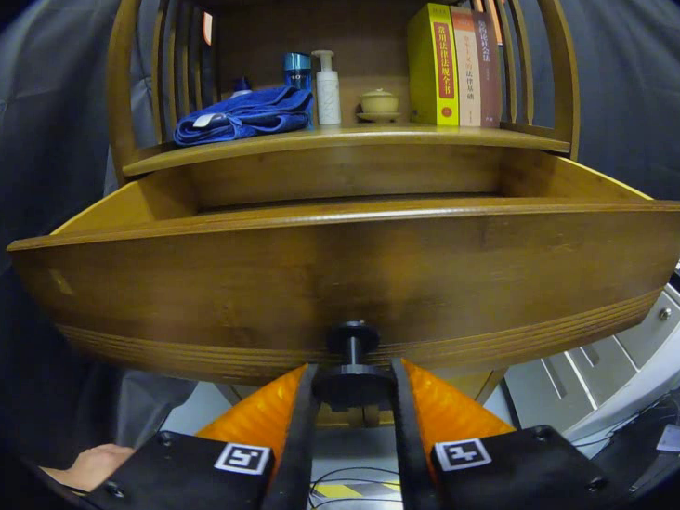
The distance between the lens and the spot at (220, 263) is 5.0 in.
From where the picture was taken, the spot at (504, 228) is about 4.6 in away.
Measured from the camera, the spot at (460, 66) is 14.6 in away.
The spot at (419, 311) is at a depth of 5.5 in.
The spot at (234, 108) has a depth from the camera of 14.0 in.
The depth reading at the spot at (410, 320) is 5.6 in.
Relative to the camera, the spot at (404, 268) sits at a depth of 5.0 in.
